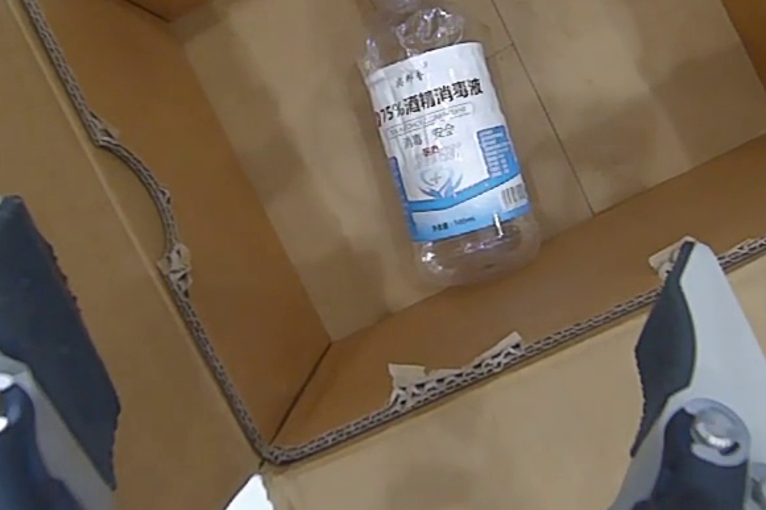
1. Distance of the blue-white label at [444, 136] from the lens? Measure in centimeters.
30.9 cm
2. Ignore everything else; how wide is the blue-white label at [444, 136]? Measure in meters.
0.061 m
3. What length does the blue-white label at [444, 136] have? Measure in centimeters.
9.0 cm
